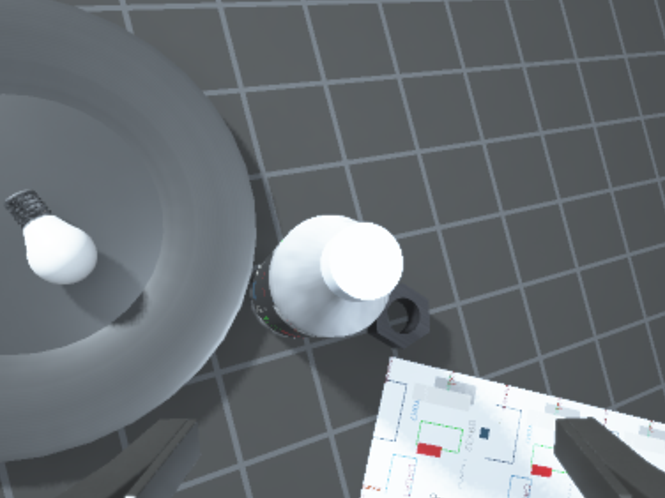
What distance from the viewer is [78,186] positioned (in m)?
0.300

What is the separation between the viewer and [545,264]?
38.4 centimetres

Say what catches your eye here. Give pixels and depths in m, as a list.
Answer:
- bottle (306, 286): 0.206 m
- bulb (52, 241): 0.262 m
- nut (412, 322): 0.334 m

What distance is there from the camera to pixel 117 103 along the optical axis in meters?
0.311

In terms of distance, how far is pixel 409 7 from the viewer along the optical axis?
0.391m

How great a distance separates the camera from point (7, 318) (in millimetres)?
278

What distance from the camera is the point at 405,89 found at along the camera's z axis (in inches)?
14.85

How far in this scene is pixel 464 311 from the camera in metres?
0.357

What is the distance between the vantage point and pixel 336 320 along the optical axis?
8.36 inches
